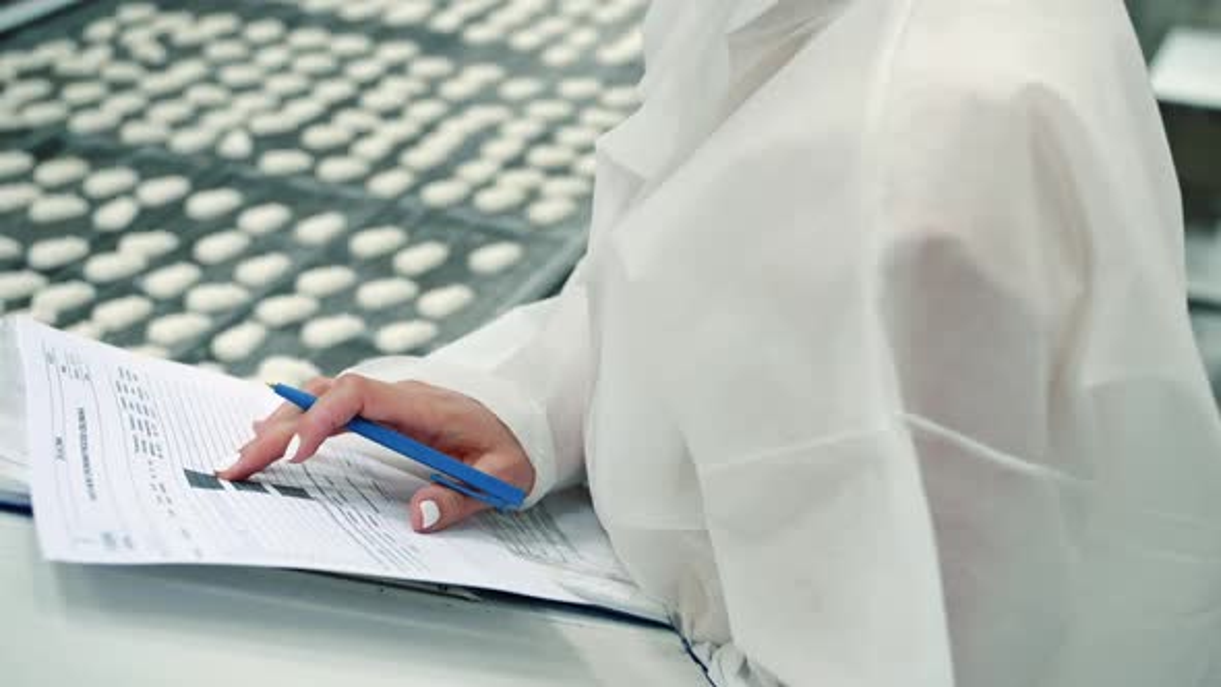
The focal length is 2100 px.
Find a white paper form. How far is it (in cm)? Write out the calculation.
Position in the image: (284, 514)
Opposite edges: (30, 427), (657, 607)
Span in the image = sqrt((657 - 30)^2 + (607 - 427)^2) = 652 px
Physical span: about 28.0 cm
Distance from the camera = focal length * physical span / span in the image = 2100 * 28.0 / 652 = 90.2 cm
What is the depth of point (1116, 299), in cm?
82.4
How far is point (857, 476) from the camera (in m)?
0.805
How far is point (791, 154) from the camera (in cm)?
83.2
